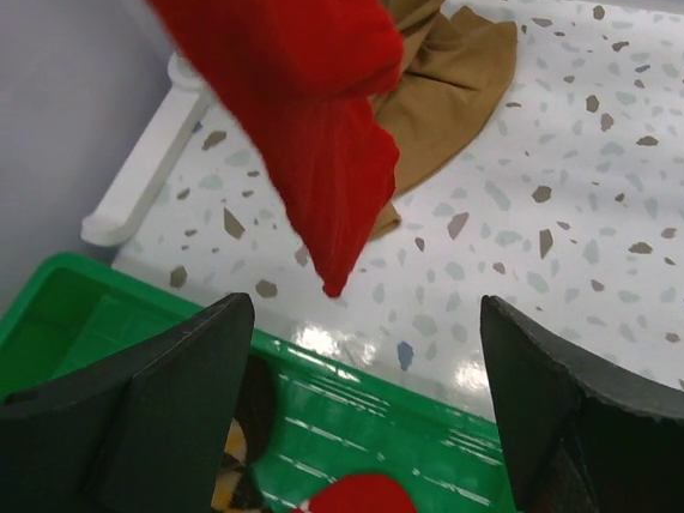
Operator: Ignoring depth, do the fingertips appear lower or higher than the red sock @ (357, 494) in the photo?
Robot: Higher
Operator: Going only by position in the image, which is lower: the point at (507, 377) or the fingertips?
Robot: The point at (507, 377)
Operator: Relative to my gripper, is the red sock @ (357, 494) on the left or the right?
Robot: Left
